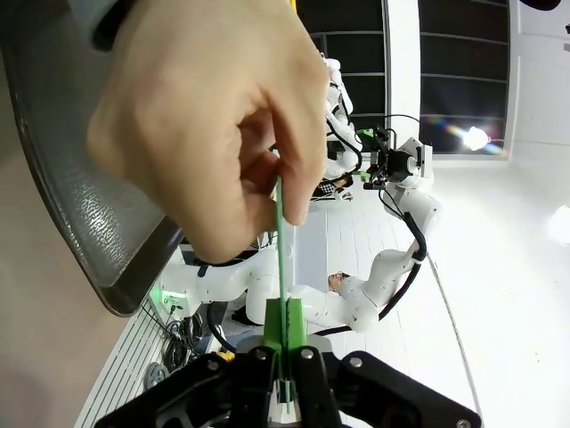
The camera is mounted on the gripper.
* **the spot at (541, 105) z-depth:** 4.08 meters
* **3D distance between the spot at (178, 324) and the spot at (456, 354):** 2.56 meters
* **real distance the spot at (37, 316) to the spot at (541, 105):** 6.46 meters
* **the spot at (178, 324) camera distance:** 1.02 meters
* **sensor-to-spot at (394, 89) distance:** 5.52 meters
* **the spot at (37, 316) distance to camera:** 0.35 meters
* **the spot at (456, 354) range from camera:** 2.46 meters
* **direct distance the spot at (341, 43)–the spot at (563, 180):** 4.65 meters
